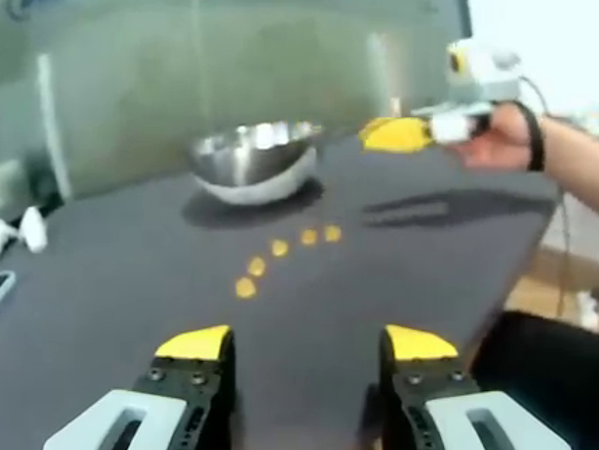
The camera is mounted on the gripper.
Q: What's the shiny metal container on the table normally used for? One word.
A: Mixing
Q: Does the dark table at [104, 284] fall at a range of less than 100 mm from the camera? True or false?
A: false
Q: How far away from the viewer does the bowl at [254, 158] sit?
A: 307 mm.
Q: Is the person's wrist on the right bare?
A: No, there's a black band around it.
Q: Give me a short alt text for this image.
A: Gripper facing metal bowl and yellow discs
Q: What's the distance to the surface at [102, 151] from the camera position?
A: Maybe 590 mm.
